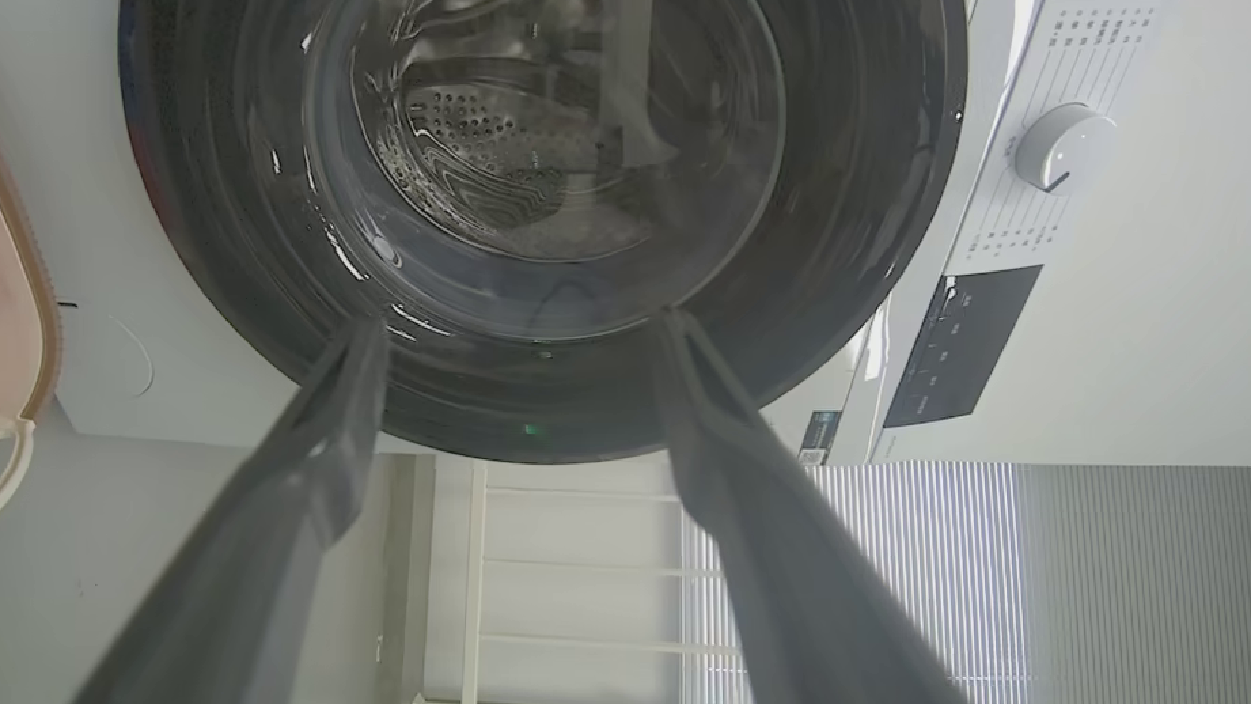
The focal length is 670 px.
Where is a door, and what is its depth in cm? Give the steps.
Location: (212, 158)
Edge pixels: (132, 139), (956, 139)
Size in pixels = 956 - 132 = 824 px
Actual size ≈ 49.0 cm
Depth = focal length × actual size / size in pixels = 670 × 49.0 / 824 = 39.8 cm
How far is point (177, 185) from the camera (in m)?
0.418
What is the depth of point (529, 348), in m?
0.504
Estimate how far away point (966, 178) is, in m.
0.432
